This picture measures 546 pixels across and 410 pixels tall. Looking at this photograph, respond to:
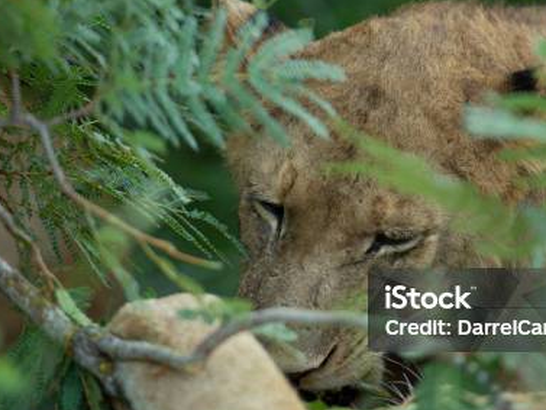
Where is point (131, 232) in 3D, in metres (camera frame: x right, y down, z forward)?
(-0.24, 0.05, 4.70)

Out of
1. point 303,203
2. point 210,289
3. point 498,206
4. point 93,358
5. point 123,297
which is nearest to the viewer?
point 498,206

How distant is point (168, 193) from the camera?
6.84 meters

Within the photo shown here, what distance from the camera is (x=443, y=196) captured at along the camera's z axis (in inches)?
154

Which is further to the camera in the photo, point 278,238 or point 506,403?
point 278,238

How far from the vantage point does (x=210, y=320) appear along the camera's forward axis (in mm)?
4602

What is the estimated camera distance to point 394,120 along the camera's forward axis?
22.1 ft

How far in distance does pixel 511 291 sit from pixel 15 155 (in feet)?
3.94

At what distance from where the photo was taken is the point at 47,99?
638 centimetres

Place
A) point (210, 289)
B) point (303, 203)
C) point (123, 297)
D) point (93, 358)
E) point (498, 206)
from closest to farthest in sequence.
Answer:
point (498, 206), point (93, 358), point (303, 203), point (123, 297), point (210, 289)

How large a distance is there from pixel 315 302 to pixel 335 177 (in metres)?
0.31

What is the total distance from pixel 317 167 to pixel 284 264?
245mm

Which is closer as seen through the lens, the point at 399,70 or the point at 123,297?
the point at 399,70

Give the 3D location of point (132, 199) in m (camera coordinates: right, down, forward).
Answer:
(-0.32, -0.01, 6.28)

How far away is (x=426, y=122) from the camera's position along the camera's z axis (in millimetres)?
6745

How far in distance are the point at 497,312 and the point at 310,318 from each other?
6.49 ft

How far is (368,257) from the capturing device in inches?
257

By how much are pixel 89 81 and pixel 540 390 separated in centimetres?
200

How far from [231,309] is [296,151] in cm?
220

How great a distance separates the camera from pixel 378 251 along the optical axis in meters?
6.53

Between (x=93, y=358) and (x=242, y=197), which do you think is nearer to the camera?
(x=93, y=358)

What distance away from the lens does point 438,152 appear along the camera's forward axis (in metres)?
6.65

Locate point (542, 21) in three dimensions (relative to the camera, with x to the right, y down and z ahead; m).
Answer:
(0.77, -0.52, 7.90)
